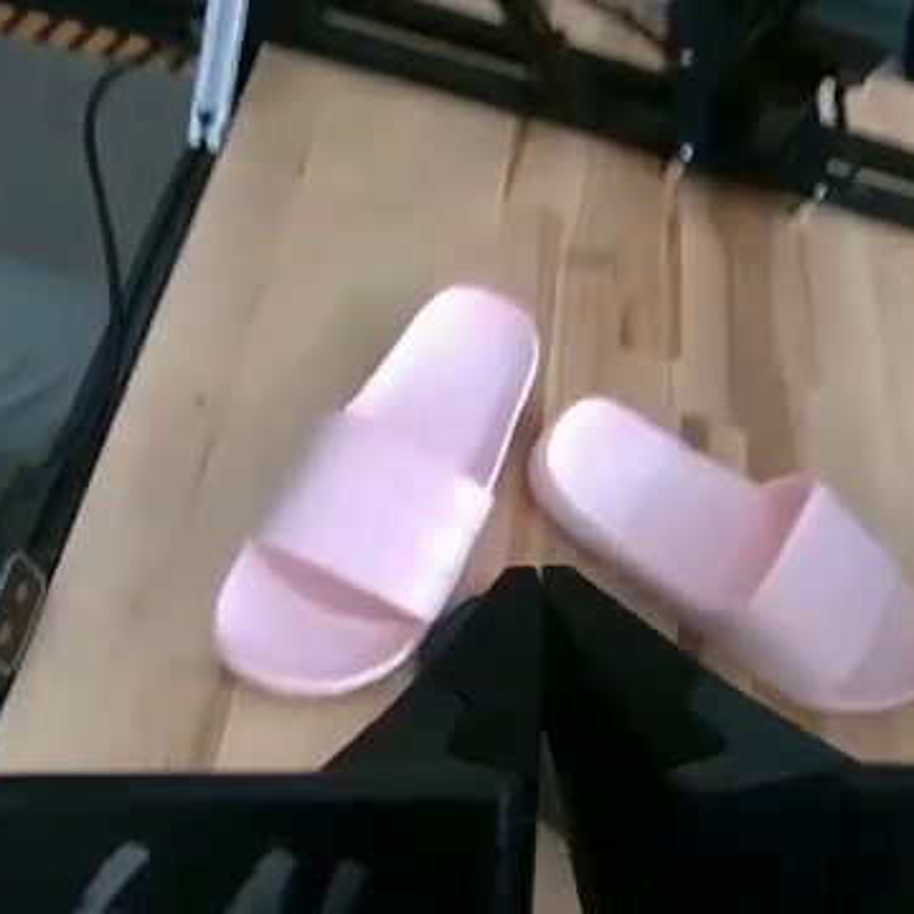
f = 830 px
<question>left or right for the pink slide @ (344, 575)</question>
<answer>left</answer>
<question>left or right for the textured pink strap @ (379, 516)</question>
<answer>left</answer>
<question>Quick one: depth of the textured pink strap @ (379, 516)? (Unit: cm)</question>
<answer>37cm</answer>
